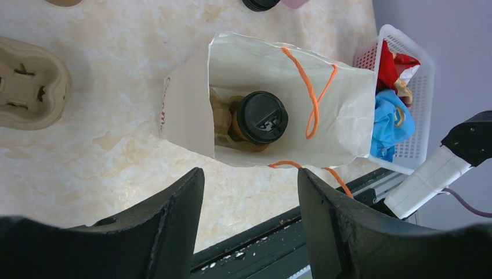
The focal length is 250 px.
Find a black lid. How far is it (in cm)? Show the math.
Location: (261, 116)
Endpoints: (250, 93), (273, 141)
Apparent size = √((273 − 250)² + (141 − 93)²) = 53 px
Actual size ≈ 8.7 cm
Distance from the camera = focal length × actual size ÷ apparent size = 250 × 8.7 ÷ 53 = 41.0 cm
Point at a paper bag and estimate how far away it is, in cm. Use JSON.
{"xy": [243, 65], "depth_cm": 34.0}
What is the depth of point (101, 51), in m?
0.41
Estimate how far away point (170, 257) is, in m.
0.09
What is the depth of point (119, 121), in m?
0.42
